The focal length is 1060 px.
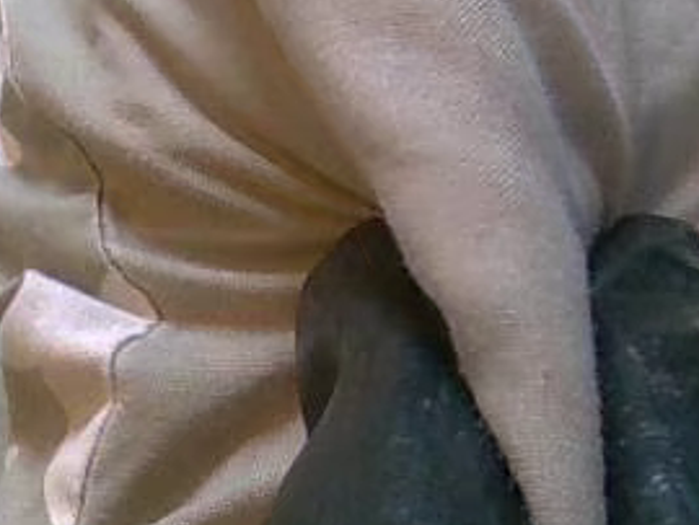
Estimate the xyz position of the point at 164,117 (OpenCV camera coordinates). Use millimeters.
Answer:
(-19, -15, 108)

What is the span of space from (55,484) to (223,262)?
3.6 centimetres

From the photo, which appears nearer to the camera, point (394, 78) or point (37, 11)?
point (394, 78)

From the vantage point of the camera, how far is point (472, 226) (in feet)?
0.221

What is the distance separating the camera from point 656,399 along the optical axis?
0.061 meters

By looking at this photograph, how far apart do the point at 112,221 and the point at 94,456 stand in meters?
0.027

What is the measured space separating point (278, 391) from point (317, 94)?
0.125ft

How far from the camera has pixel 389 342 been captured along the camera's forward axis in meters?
0.068

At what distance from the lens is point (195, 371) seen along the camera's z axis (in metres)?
0.113

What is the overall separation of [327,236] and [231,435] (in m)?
0.026

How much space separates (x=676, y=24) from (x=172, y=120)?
0.052 metres

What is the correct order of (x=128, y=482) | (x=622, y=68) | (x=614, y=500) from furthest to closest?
(x=128, y=482) → (x=622, y=68) → (x=614, y=500)

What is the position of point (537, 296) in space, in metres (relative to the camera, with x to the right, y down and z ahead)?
(0.012, 0.002, 0.065)

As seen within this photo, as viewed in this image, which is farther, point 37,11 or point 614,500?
point 37,11

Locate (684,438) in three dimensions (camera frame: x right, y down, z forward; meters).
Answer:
(0.020, 0.010, 0.059)

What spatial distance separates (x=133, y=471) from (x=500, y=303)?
0.210 feet

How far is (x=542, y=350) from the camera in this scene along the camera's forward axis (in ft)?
0.206

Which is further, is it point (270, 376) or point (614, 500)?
point (270, 376)

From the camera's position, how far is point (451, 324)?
66 millimetres

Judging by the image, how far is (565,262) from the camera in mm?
67

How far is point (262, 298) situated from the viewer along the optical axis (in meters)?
0.110

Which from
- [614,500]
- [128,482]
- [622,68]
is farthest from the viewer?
[128,482]

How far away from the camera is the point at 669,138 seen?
0.098 m
